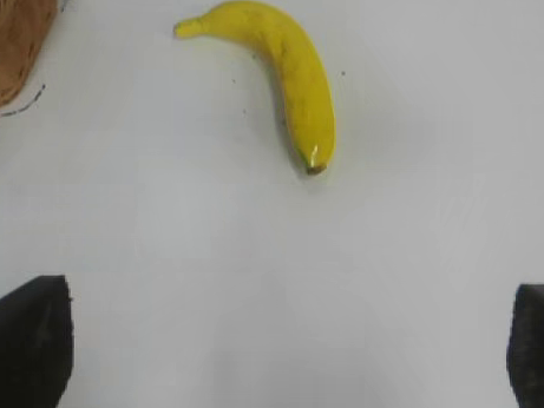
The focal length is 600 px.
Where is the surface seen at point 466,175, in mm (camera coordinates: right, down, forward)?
(128, -19, 394)

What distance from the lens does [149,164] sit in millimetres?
416

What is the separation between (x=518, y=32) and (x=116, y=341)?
35.8 cm

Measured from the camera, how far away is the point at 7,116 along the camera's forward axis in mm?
444

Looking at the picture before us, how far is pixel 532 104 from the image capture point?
41.7cm

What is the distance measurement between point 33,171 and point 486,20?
0.351 m

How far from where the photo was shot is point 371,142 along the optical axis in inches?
16.20

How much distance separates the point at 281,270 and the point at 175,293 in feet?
0.214

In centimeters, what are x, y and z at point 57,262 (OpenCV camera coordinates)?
(-13.3, 3.6, 38.7)

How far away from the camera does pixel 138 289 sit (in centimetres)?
37.4

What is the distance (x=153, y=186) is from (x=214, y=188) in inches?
1.59

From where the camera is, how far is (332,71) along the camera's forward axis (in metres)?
0.443

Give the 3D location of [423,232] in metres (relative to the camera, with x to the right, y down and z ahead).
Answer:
(0.094, 0.018, 0.378)

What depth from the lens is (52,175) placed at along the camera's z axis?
417 mm

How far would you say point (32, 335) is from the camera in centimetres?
10.7

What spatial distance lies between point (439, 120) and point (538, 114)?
6.8 centimetres

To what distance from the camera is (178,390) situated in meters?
0.346

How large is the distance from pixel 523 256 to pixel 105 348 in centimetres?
25.3
